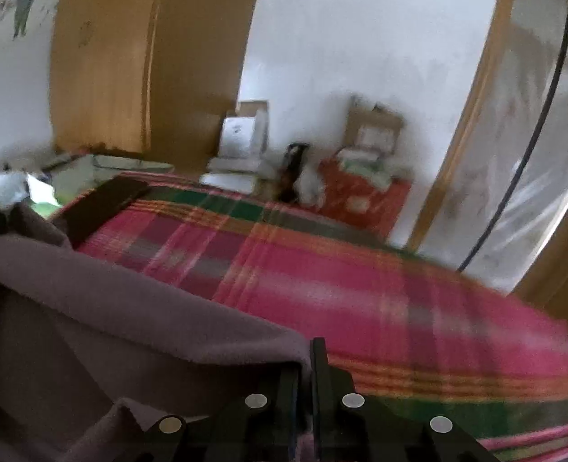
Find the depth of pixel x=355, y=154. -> approximately 95.4 cm
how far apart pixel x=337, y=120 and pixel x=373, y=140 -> approximately 22.4 cm
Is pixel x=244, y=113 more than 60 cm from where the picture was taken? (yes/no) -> yes
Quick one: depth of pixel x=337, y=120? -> approximately 108.9 cm
